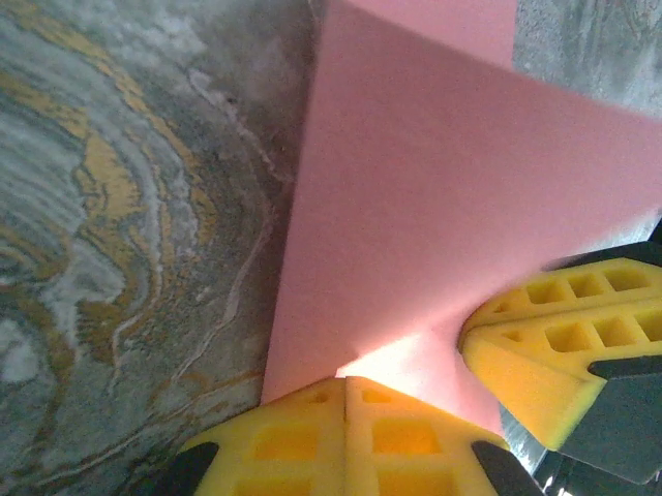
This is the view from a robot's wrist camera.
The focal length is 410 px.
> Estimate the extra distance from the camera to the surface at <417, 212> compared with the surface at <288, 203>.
about 22 mm
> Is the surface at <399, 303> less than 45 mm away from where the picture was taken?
no
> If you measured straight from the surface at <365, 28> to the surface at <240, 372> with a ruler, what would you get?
about 63 mm
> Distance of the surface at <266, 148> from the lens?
about 62 mm
